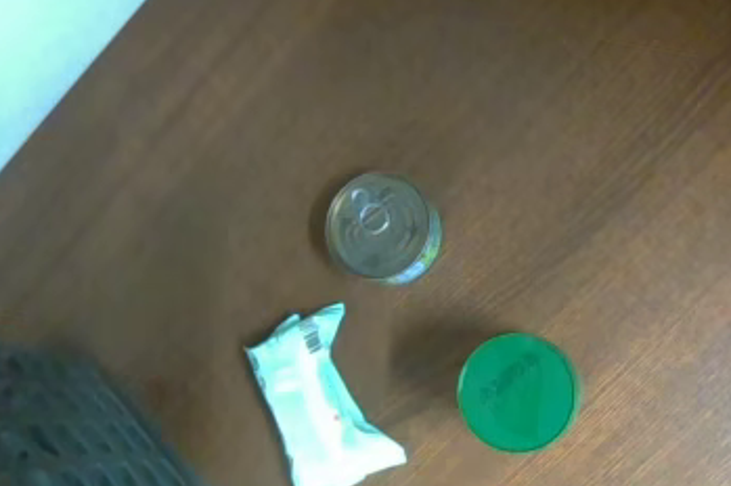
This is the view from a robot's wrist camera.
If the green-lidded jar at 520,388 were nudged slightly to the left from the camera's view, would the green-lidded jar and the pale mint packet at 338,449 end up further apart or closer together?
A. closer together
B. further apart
A
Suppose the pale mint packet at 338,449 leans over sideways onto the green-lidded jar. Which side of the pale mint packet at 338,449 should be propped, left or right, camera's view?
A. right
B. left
A
